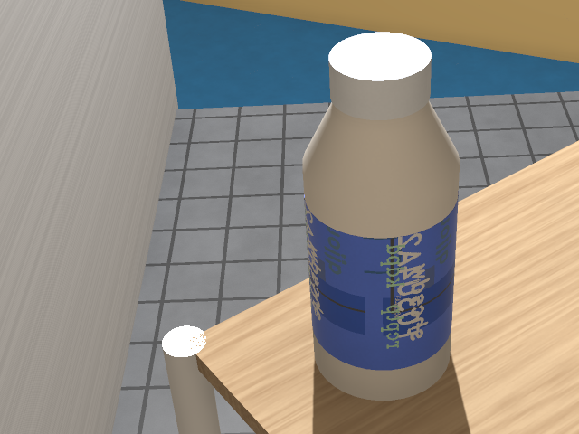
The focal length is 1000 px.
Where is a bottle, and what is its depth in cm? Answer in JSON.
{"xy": [381, 221], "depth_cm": 30.0}
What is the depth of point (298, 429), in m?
0.34
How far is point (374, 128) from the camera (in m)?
0.29
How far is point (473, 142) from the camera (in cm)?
103.0
